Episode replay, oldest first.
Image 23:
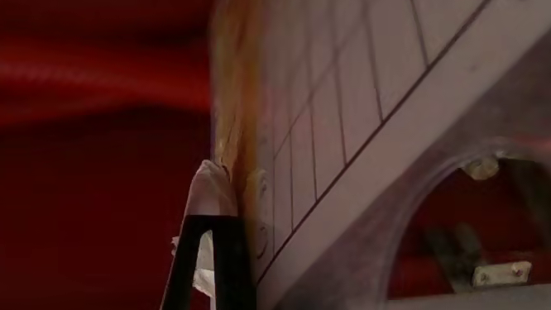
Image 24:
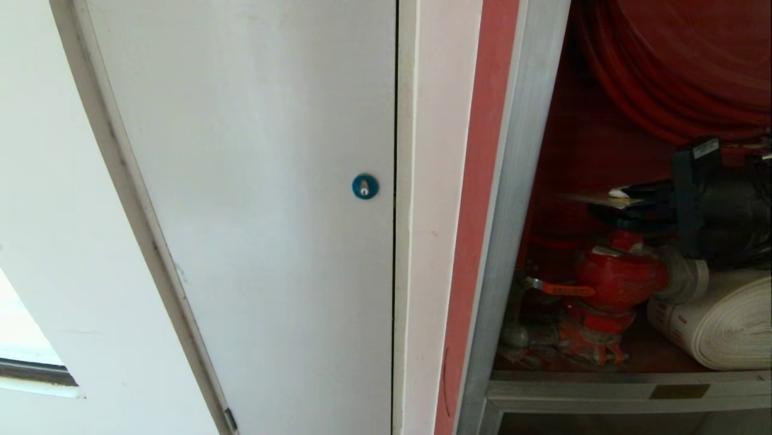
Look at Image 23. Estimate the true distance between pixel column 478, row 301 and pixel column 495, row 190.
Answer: 0.118 m
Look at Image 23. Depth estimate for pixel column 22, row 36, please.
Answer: 0.186 m
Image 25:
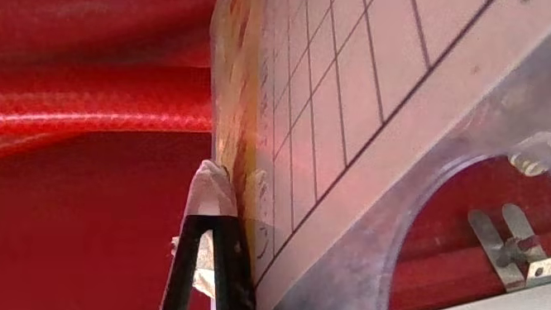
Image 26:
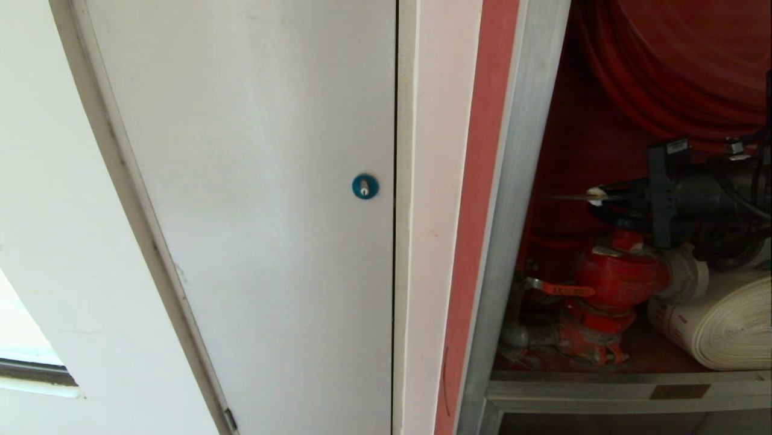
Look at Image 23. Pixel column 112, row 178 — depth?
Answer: 0.254 m
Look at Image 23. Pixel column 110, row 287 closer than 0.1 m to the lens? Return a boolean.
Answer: false
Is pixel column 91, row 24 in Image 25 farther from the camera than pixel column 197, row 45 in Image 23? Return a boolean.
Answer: false
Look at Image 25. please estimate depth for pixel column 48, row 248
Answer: 0.215 m
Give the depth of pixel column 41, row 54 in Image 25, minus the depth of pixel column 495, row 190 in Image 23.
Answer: -0.211 m
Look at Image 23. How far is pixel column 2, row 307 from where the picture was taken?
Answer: 0.200 m
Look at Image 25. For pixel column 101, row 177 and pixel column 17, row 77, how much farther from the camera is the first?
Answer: 0.074 m
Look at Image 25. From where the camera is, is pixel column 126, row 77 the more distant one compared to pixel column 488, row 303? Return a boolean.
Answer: false
